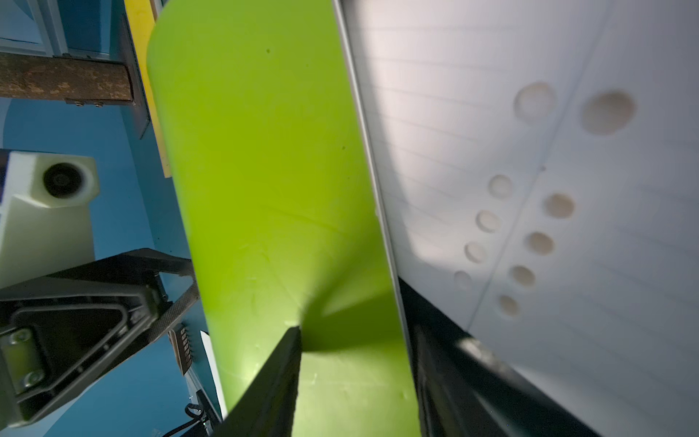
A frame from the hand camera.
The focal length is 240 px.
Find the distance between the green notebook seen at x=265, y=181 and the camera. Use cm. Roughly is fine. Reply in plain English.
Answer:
The camera sees the green notebook seen at x=265, y=181 at a depth of 10 cm.
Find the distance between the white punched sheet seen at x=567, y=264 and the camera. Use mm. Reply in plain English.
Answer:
The distance from the camera to the white punched sheet seen at x=567, y=264 is 57 mm.
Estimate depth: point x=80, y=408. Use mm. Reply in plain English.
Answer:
The depth of point x=80, y=408 is 569 mm.
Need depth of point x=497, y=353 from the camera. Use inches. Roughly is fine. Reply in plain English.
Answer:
In camera coordinates, point x=497, y=353 has a depth of 3 in.
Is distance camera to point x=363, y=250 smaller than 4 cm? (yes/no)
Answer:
no
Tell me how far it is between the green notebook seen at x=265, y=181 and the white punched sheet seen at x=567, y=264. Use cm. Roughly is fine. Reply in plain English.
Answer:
In the real scene, the green notebook seen at x=265, y=181 and the white punched sheet seen at x=567, y=264 are separated by 10 cm, point to point.
